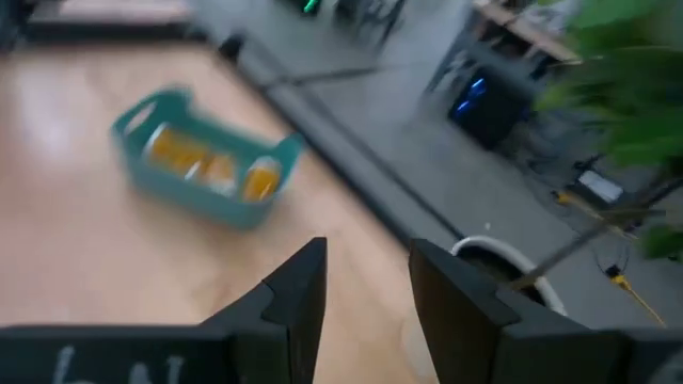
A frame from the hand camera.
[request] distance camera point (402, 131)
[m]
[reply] 2.323 m
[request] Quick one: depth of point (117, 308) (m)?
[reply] 0.329 m
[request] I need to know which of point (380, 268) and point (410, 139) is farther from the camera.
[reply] point (410, 139)
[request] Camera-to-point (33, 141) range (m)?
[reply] 0.425 m
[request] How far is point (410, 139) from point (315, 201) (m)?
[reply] 1.881 m
